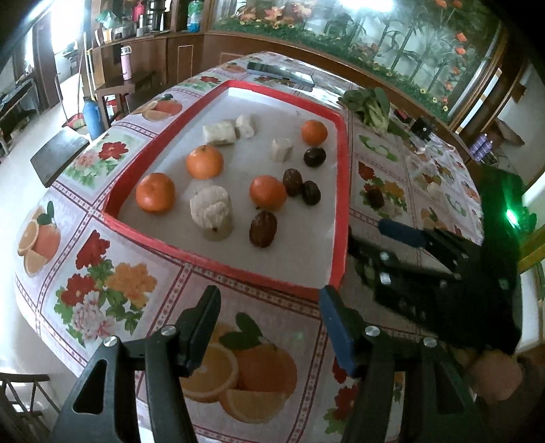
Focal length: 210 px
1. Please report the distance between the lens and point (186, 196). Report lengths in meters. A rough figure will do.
About 0.18 m from the camera.
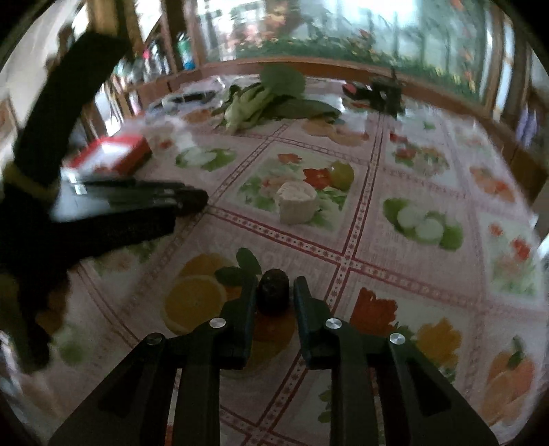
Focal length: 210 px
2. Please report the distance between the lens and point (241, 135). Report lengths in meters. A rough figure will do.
About 0.25 m from the camera.
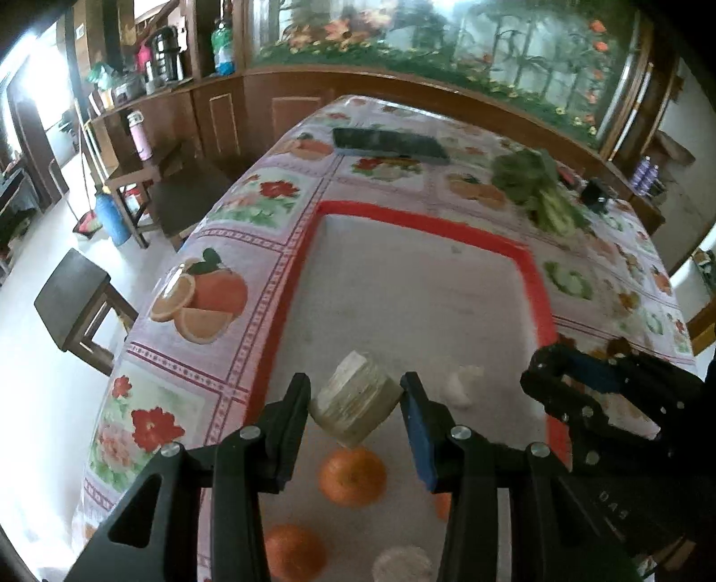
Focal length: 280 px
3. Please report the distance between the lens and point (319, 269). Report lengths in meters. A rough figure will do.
About 0.21 m from the camera.
